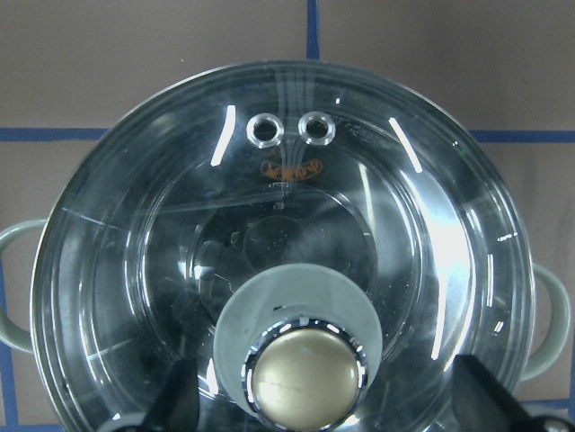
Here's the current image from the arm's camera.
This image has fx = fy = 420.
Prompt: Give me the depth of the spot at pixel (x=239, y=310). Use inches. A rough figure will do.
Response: 7 in

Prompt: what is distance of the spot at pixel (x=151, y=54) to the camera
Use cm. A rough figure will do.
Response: 31 cm

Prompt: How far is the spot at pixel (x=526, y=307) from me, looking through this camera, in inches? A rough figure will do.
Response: 8 in

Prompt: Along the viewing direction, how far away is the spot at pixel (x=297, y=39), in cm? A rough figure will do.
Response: 31 cm

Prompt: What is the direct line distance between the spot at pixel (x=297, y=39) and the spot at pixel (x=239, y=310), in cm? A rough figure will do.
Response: 23 cm

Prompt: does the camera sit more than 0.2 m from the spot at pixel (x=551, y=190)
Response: yep

